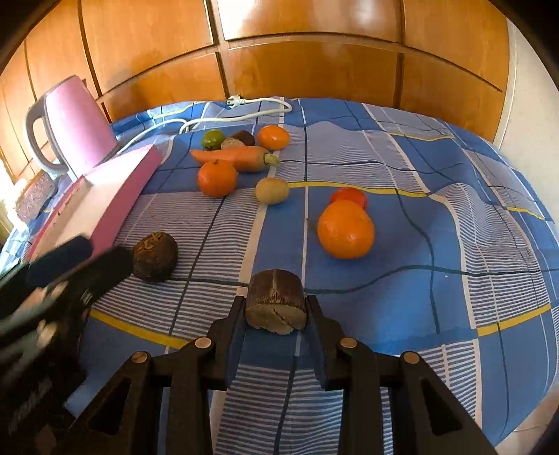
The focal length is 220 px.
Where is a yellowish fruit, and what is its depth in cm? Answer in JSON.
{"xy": [270, 190], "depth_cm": 17.8}
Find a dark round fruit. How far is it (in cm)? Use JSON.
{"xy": [156, 253], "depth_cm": 13.7}
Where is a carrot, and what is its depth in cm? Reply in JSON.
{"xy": [251, 158], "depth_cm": 21.1}
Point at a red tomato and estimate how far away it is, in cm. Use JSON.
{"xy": [352, 195], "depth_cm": 16.0}
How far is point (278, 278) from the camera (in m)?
0.111
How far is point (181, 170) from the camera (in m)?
0.250
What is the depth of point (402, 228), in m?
0.156
